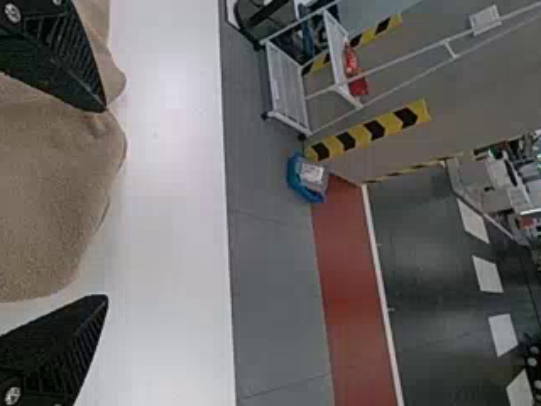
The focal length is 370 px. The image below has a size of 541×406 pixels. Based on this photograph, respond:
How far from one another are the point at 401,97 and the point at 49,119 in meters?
2.090

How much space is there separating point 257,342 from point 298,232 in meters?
0.723

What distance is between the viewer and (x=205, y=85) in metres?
0.612

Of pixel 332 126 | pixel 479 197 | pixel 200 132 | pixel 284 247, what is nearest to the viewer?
pixel 200 132

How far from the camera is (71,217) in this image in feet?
1.069

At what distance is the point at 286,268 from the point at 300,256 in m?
0.163

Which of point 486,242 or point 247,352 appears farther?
point 486,242

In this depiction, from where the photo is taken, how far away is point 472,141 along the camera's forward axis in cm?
242.2

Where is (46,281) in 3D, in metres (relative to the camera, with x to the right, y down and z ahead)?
(-0.193, 0.068, 0.306)

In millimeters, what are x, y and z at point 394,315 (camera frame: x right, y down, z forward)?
(985, 896, 2968)

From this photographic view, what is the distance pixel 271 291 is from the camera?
72.70 inches

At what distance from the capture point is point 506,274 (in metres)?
8.133

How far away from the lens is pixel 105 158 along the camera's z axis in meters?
0.361

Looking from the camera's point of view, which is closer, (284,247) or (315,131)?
(284,247)

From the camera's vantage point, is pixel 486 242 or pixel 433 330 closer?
pixel 433 330

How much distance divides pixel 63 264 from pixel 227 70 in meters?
1.921

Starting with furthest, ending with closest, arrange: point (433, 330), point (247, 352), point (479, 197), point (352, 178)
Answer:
point (479, 197) > point (433, 330) > point (352, 178) > point (247, 352)

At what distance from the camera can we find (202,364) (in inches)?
18.24

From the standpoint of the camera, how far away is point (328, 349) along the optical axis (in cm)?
211.3

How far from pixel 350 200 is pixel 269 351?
4.923 feet

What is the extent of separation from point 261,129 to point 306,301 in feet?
3.359

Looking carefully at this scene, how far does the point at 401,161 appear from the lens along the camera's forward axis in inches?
103.90

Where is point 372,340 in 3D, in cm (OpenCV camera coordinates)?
(70.1, 95.0, 256.1)
